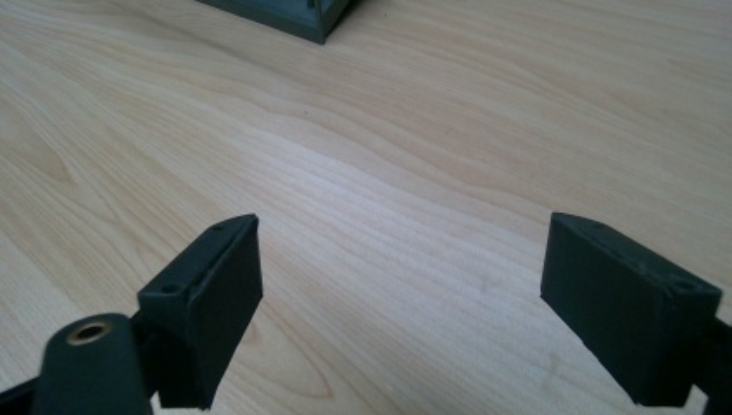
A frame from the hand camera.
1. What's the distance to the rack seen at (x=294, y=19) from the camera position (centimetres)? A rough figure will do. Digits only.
28
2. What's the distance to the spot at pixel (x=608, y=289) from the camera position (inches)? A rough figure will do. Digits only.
3
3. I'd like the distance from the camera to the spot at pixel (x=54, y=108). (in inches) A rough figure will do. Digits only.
10
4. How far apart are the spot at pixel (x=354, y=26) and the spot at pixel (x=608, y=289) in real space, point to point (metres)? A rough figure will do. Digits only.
0.27
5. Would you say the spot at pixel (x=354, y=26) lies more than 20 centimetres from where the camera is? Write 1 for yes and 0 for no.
1
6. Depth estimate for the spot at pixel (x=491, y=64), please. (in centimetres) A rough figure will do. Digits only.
25
